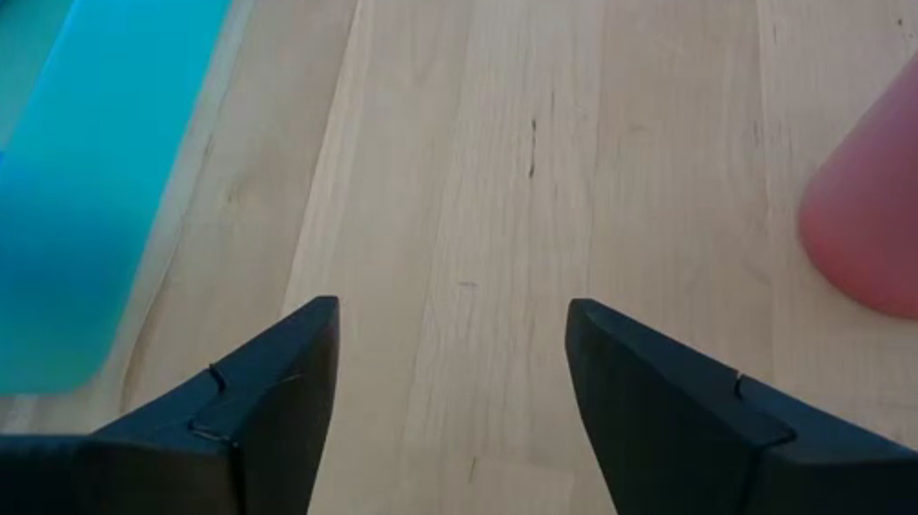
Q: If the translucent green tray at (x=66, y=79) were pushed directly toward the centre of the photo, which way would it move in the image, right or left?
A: right
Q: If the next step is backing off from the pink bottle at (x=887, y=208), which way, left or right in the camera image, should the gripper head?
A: left
